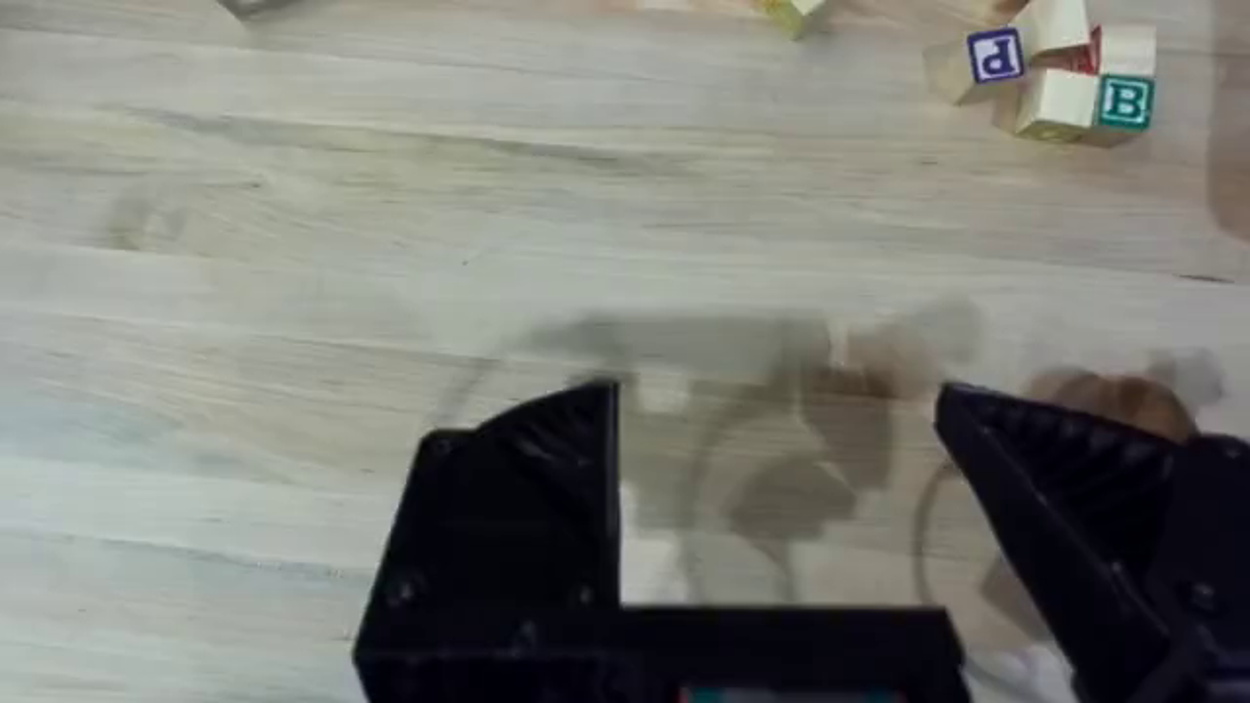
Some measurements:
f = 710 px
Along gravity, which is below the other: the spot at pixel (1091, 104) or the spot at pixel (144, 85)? The spot at pixel (144, 85).
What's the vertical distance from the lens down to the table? Roughly 0.433 m.
